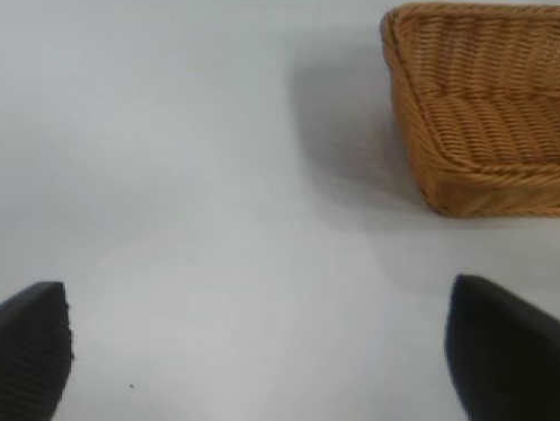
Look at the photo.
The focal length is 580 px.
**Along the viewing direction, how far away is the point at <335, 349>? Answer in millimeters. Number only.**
391

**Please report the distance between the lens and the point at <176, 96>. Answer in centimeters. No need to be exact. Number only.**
52

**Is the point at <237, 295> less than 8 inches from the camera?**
No.

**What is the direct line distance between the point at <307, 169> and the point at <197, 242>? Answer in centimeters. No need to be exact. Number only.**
11

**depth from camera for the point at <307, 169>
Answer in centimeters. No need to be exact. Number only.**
49

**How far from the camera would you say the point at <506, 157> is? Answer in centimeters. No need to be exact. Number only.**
50

